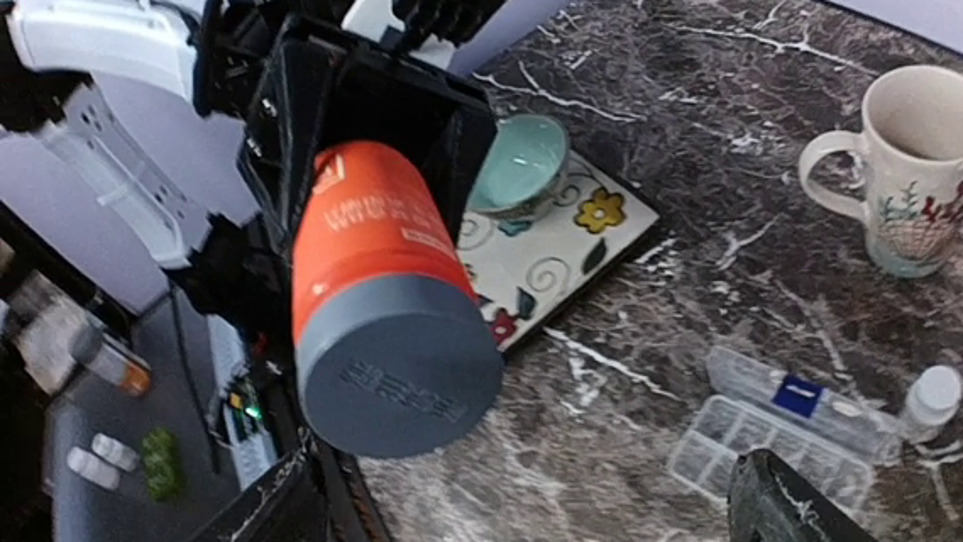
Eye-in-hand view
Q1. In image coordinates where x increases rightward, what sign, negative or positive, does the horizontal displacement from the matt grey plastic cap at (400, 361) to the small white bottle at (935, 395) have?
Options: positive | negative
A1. positive

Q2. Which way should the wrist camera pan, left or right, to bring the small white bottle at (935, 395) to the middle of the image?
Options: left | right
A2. right

